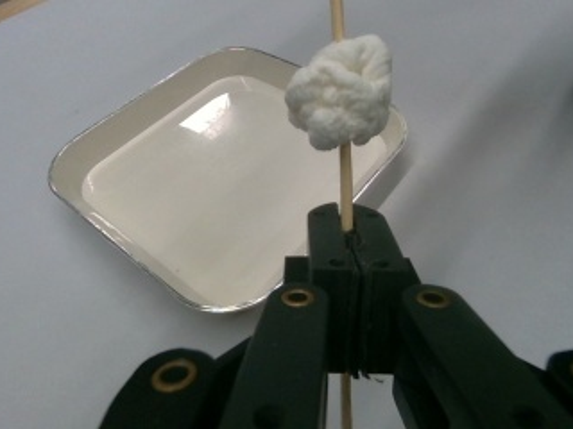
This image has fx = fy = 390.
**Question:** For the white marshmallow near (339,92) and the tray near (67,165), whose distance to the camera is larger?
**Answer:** The tray is further.

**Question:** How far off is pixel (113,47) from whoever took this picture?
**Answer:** Roughly 30.9 centimeters from the viewpoint.

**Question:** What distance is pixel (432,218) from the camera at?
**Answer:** About 18.5 centimeters.

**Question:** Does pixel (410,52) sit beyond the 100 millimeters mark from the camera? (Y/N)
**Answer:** Y

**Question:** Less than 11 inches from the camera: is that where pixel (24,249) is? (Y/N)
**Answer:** Y

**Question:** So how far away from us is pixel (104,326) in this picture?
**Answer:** Looks like 16.8 centimeters.

